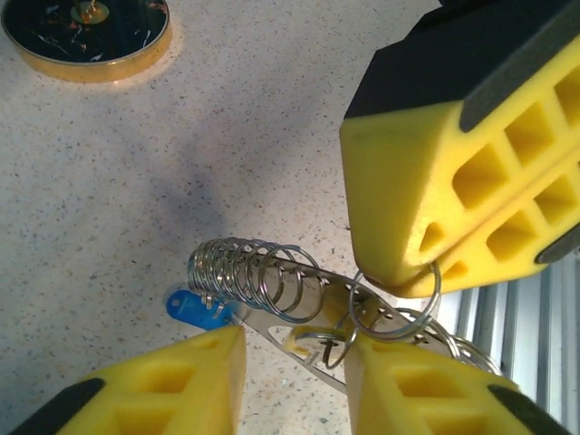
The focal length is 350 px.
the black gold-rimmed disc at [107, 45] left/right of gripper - Left.
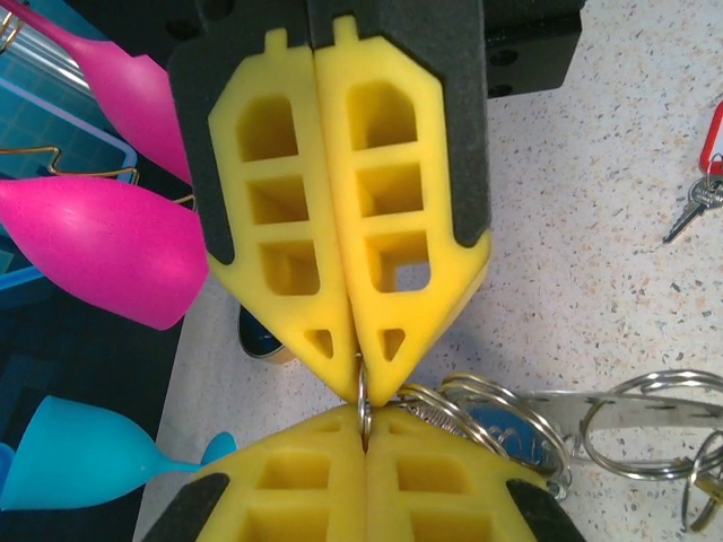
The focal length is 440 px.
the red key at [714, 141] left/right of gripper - Right.
